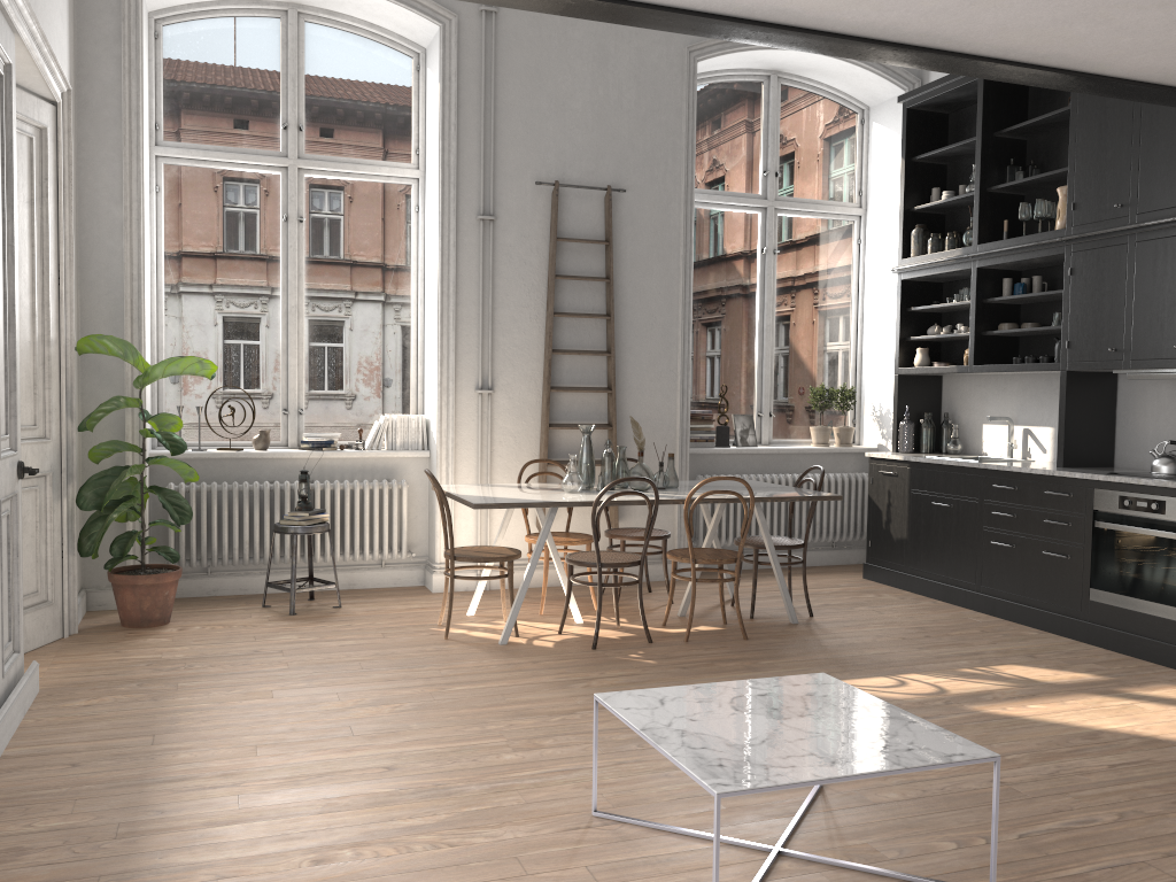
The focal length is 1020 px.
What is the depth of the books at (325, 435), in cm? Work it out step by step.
Edges: (303, 435), (341, 436)
True size ≈ 25.6 cm
Apparent size = √((341 - 303)² + (436 - 435)²) = 38 px
Distance = focal length × true size / apparent size = 1020 × 25.6 / 38 = 687.2 cm
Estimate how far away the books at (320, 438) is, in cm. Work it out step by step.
Edges: (302, 437), (339, 437)
True size ≈ 24.8 cm
Apparent size = 339 - 302 = 37 px
Distance = focal length × true size / apparent size = 1020 × 24.8 / 37 = 683.7 cm
